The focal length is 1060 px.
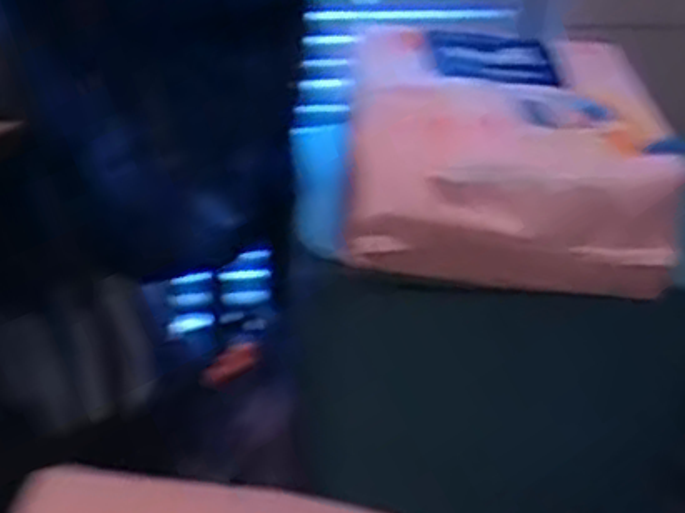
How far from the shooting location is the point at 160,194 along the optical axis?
733 mm

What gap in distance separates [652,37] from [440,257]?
0.756m

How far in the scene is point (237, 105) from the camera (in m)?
0.733

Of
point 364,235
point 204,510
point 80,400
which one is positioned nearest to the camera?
point 204,510

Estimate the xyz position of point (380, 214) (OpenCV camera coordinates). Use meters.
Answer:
(0.023, -0.025, 0.643)

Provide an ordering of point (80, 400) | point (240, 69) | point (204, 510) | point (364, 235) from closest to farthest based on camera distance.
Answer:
1. point (204, 510)
2. point (364, 235)
3. point (240, 69)
4. point (80, 400)

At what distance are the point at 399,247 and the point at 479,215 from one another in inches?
2.04

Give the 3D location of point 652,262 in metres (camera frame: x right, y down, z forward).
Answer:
(0.193, 0.004, 0.656)

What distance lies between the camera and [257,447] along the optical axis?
841 mm

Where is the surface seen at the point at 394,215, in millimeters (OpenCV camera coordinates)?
(31, -24, 641)

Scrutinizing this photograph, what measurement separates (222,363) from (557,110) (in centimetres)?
29.7

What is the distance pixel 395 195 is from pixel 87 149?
0.711 ft

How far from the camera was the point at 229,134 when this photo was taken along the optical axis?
73.8 centimetres

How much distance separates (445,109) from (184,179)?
7.39 inches

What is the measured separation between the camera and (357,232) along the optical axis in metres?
0.656

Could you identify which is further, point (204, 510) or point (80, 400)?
point (80, 400)

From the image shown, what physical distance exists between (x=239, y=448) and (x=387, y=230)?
286mm

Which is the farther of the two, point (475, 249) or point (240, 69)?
point (240, 69)

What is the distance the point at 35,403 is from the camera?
2.576ft

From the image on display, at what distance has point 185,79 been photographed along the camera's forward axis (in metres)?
0.711

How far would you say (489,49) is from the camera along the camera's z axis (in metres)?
0.806

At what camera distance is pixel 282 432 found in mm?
852
